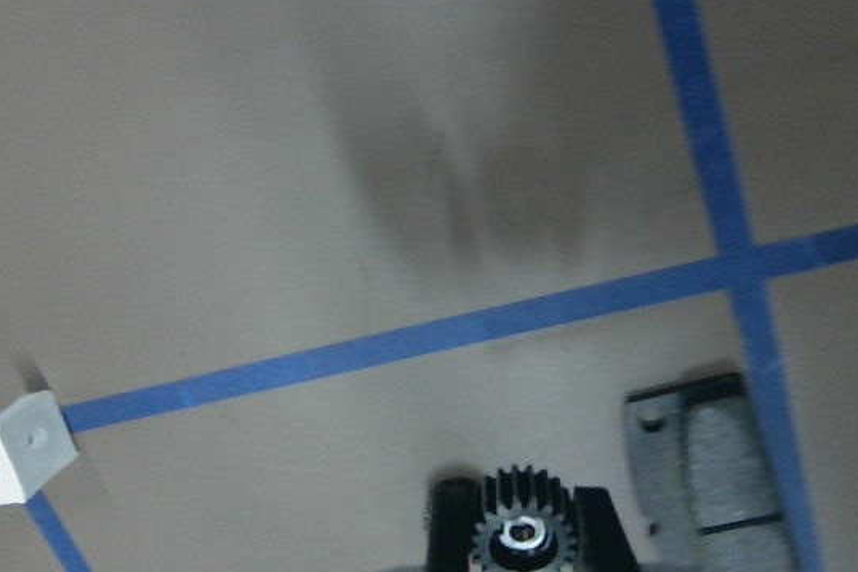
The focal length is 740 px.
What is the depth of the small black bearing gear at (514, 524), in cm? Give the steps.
Actual size: about 1.9 cm
Opposite edges: (476, 524), (573, 524)
Size in pixels = 573 - 476 = 97 px
Depth = focal length * actual size / size in pixels = 740 * 1.9 / 97 = 14.5 cm
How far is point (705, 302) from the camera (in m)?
0.205
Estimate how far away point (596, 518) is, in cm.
13.9
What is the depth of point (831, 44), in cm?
17.8
